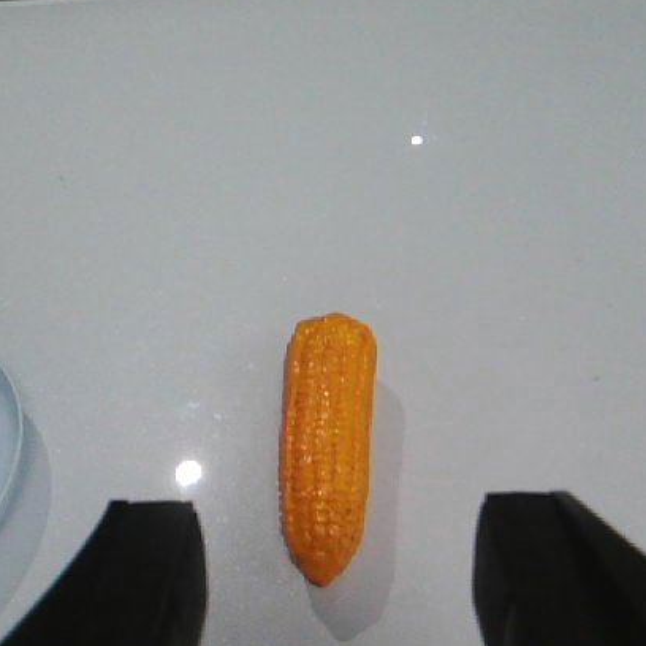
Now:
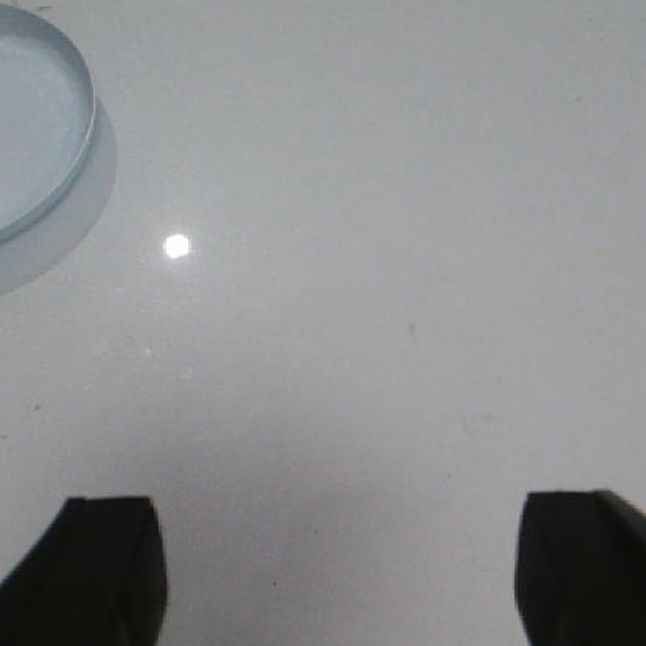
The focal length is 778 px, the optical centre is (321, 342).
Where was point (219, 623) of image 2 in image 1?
out of view
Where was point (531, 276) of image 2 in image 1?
hidden
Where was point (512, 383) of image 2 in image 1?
out of view
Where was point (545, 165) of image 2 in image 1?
[559, 446]
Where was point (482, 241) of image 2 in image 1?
hidden
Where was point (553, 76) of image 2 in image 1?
[548, 337]
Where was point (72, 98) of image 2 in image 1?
out of view
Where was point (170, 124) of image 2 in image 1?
[111, 442]
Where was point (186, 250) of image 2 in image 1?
hidden
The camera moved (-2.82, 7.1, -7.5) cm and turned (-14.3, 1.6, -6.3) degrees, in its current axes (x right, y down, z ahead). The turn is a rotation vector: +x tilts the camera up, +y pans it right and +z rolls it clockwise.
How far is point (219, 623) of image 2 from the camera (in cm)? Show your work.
Match in image 1: out of view, so can't triangulate
Estimated depth ≈ 36.1 cm
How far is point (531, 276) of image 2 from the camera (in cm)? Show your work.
Match in image 1: hidden, so can't triangulate
Estimated depth ≈ 43.2 cm
